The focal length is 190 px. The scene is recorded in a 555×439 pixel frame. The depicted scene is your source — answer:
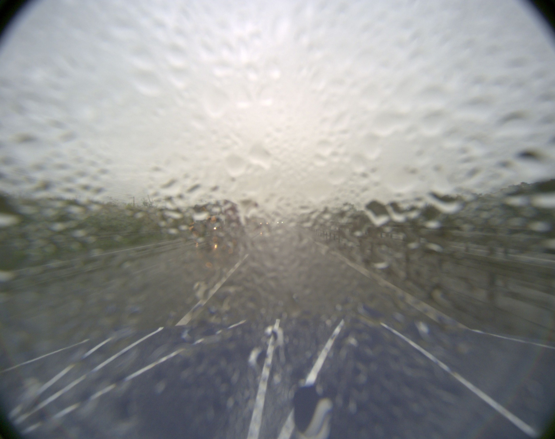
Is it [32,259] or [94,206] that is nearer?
[32,259]

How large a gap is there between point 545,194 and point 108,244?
144 ft

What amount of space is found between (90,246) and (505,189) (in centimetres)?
4552

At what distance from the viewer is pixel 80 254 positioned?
11535 millimetres

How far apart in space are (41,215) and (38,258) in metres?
7.87

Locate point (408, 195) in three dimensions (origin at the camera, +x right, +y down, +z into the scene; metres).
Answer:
(1.43, -0.29, 2.16)

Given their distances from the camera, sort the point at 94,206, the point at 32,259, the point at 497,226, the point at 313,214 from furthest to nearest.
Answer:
the point at 497,226 > the point at 94,206 > the point at 32,259 > the point at 313,214

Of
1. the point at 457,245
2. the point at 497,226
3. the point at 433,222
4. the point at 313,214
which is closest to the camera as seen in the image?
the point at 313,214

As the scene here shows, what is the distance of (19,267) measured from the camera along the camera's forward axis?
8966mm

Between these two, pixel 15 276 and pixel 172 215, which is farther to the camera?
pixel 172 215

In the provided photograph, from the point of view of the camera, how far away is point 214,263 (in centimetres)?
762

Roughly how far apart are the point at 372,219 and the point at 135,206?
59774 millimetres

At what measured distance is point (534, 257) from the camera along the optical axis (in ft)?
10.7

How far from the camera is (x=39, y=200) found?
16.3m

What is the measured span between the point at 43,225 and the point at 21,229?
1166 millimetres

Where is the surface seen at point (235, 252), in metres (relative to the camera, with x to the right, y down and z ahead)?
(-2.19, 1.58, 9.88)

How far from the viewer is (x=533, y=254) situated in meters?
3.24

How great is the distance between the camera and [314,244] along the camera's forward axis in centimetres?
1278

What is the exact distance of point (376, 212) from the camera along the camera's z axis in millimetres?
59966

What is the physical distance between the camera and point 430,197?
2.25 meters

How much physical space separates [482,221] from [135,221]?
4572cm

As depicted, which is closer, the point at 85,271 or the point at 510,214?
the point at 85,271

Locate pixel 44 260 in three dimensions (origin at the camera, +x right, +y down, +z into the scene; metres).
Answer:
(-11.76, 1.97, 9.80)
